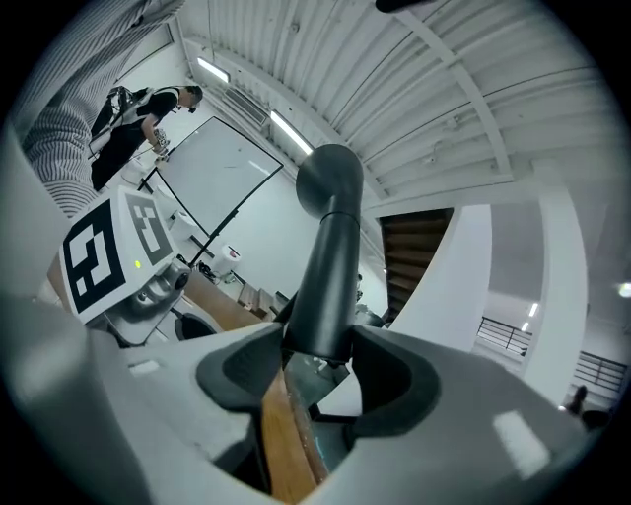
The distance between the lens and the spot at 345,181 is 17.1 cm.
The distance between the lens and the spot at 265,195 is 329.6 cm.
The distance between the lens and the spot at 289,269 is 360.0 cm.
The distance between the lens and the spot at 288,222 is 350.2 cm.
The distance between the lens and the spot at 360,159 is 203.9 cm.
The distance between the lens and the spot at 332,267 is 10.3 cm.
